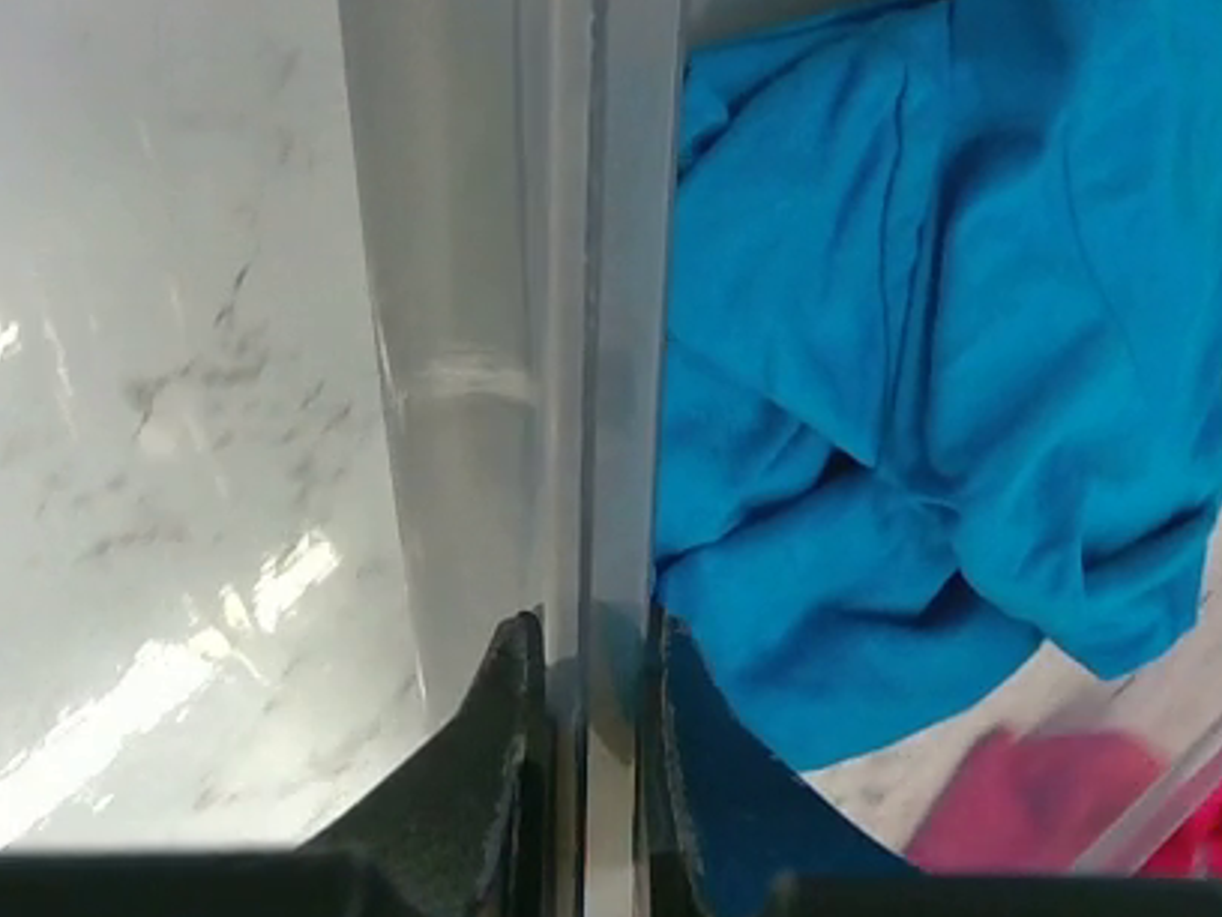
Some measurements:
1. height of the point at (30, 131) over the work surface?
0 millimeters
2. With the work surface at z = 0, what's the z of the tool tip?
91 millimeters
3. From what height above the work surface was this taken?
185 millimeters
